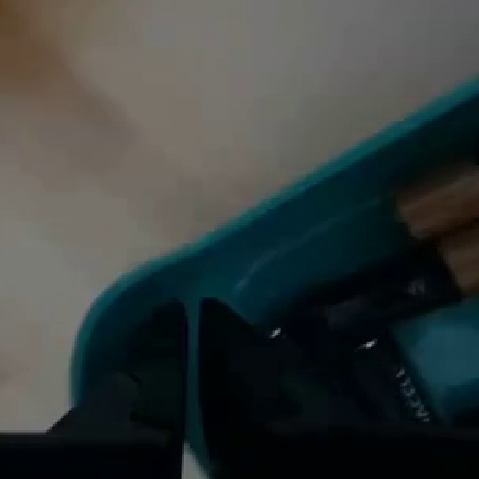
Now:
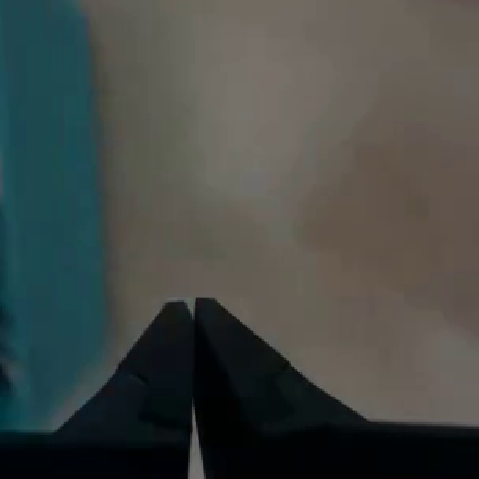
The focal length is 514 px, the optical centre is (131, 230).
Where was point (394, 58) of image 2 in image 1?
out of view
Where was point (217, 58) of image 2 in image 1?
out of view
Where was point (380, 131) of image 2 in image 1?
out of view
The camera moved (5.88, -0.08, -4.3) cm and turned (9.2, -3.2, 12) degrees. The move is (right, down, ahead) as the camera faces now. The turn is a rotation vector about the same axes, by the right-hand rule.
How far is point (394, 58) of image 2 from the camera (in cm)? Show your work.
Match in image 1: out of view, so can't triangulate
Estimated depth ~ 12.5 cm
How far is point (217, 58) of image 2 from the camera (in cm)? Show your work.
Match in image 1: out of view, so can't triangulate
Estimated depth ~ 14.3 cm
